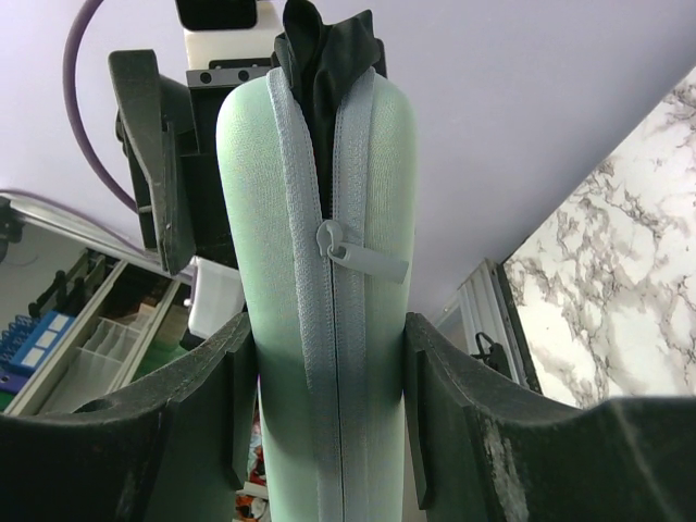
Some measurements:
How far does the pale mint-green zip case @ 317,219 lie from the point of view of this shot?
4.0 inches.
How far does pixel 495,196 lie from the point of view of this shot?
28.6 inches.
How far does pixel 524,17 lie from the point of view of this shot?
21.9 inches.
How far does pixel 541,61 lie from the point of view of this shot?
23.1 inches.
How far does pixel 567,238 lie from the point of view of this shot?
25.0 inches.
